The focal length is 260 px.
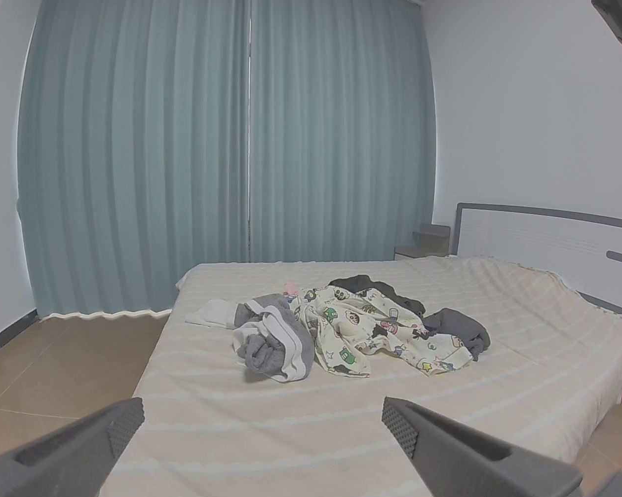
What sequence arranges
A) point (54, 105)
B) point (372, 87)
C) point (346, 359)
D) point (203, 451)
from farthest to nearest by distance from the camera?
1. point (372, 87)
2. point (54, 105)
3. point (346, 359)
4. point (203, 451)

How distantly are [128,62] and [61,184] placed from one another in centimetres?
95.7

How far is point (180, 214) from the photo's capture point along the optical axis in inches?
61.25

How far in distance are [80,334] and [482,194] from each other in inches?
118.05

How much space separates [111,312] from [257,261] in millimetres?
1178

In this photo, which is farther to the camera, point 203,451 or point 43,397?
point 43,397

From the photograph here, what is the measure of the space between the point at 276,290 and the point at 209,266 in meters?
0.577

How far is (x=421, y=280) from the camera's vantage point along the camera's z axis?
1.284 m

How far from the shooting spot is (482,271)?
1345 mm

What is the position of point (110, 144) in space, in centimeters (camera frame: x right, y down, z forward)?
(-127.2, -72.9, 130.8)

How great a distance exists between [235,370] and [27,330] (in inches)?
74.78

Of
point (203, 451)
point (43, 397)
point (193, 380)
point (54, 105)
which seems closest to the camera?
point (203, 451)

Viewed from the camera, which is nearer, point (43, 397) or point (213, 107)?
point (43, 397)

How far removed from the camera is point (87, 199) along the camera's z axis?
4.255 feet

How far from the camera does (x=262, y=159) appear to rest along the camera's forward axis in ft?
5.535

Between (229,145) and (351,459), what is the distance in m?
1.734

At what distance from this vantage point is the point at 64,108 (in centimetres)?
111.8

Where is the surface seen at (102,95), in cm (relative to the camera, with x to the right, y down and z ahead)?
(-131.9, -108.0, 122.3)

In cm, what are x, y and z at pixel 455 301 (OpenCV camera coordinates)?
(59.0, 19.8, 97.5)

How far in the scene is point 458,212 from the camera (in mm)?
2006

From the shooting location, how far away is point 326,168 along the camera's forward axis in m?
1.883

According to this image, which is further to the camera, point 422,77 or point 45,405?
point 422,77

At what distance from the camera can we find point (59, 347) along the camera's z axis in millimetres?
967
